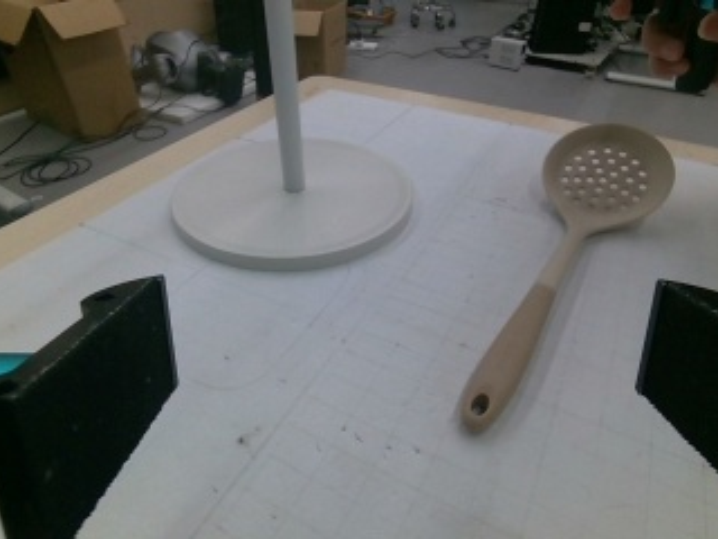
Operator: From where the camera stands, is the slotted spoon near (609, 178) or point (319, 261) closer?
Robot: point (319, 261)
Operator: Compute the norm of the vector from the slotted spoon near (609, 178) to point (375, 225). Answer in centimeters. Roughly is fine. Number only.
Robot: 22
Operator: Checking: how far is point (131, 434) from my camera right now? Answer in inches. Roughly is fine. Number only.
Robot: 3
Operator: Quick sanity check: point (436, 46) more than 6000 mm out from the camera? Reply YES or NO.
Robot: NO
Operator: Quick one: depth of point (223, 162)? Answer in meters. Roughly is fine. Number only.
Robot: 0.47
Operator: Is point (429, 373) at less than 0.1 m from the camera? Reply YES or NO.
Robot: NO
